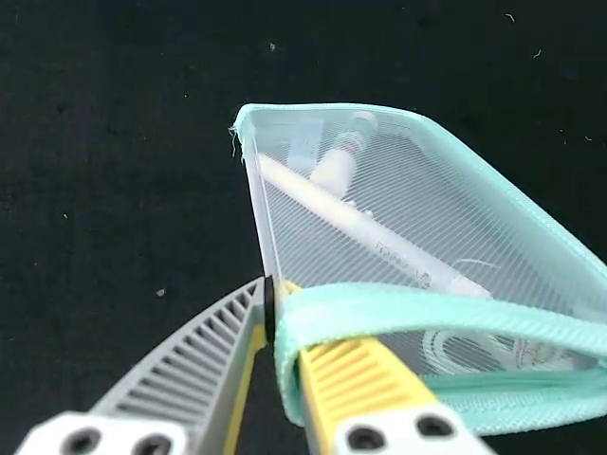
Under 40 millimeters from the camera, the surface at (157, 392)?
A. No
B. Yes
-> A
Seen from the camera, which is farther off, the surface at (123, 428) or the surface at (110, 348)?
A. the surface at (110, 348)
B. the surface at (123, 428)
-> A
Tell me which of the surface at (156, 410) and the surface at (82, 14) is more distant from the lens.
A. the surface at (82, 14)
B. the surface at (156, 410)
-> A
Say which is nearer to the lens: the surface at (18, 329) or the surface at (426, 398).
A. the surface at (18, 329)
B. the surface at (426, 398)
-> B
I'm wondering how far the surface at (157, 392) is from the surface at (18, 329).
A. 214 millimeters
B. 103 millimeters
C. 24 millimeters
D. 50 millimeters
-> A
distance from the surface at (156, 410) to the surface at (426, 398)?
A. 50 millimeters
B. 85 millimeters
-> A
